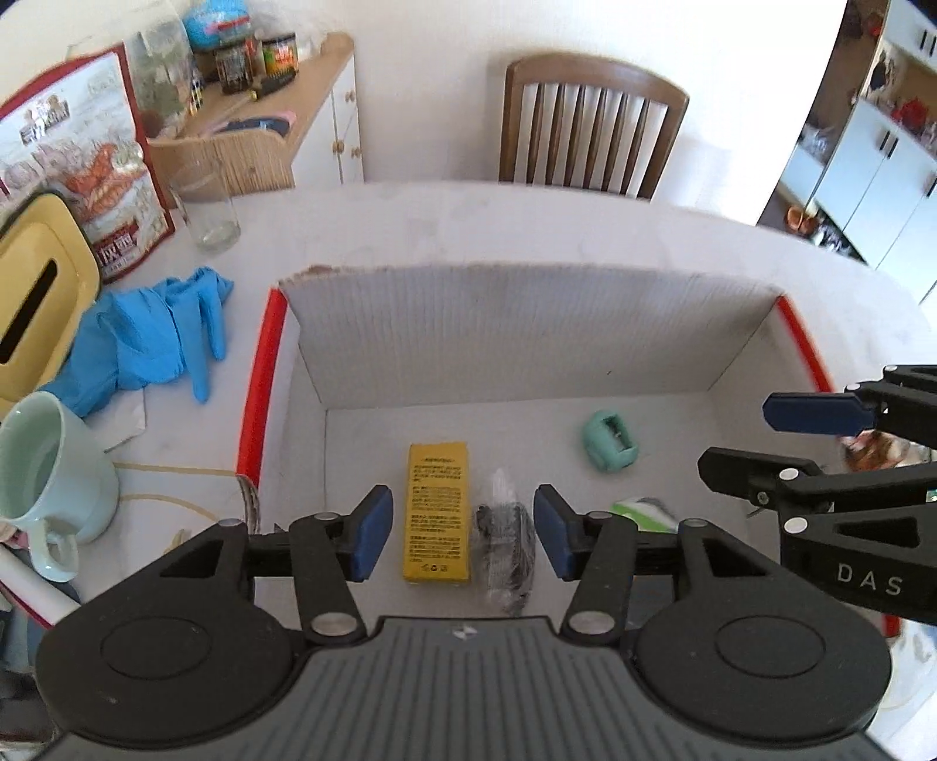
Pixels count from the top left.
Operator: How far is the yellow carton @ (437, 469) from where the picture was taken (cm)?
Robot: ~21.9 centimeters
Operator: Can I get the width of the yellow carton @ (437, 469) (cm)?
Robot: ~3.1 centimeters
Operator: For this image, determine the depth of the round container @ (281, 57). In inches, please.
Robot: ~21.8 inches
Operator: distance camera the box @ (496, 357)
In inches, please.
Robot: ~9.6 inches
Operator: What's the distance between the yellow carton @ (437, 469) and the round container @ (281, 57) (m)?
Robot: ~0.772 meters
